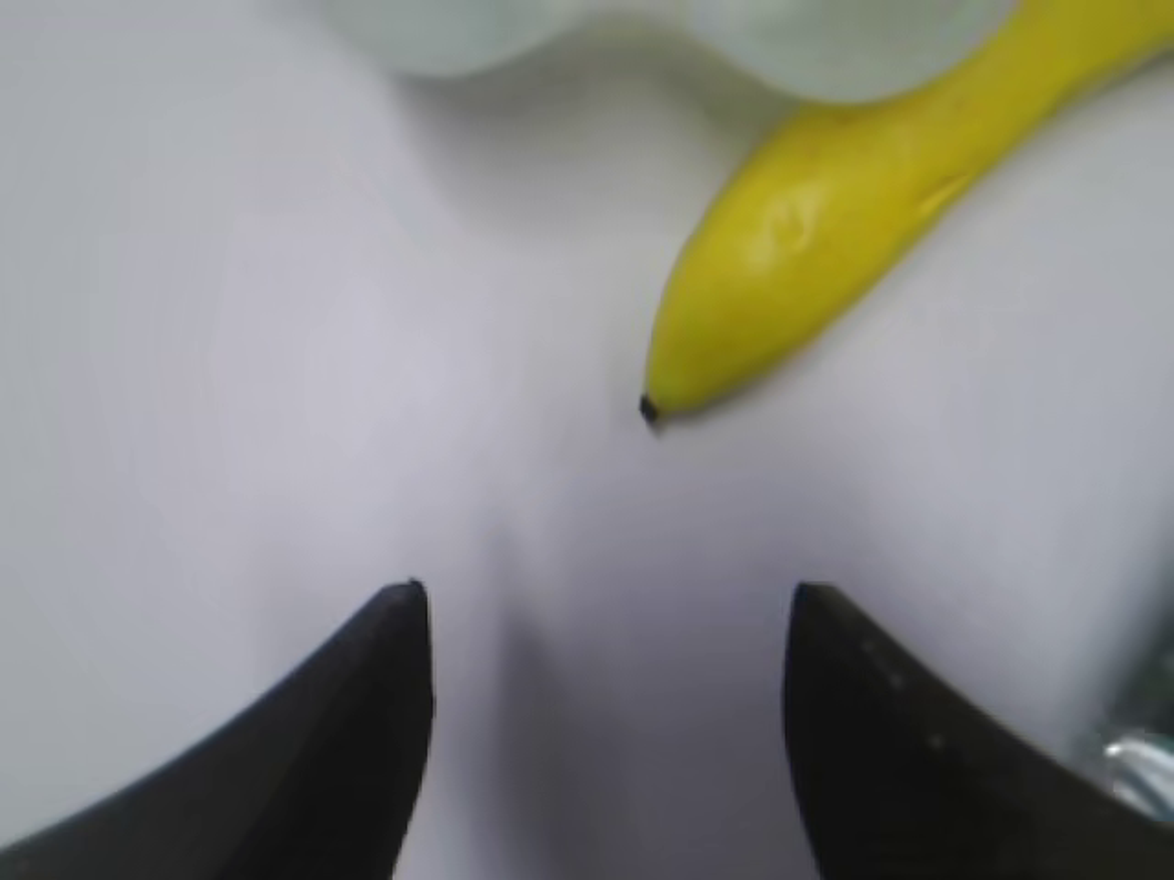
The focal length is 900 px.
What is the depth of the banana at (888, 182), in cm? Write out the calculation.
Real size ≈ 2.8 cm
Edge pixels: (826, 106), (926, 229)
Size in pixels = √((926 − 826)² + (229 − 106)²) = 159 px
Depth = focal length × real size ÷ size in pixels = 900 × 2.8 ÷ 159 = 15.8 cm
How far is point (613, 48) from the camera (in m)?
0.188
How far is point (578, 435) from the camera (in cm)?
18.0
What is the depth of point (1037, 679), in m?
0.172
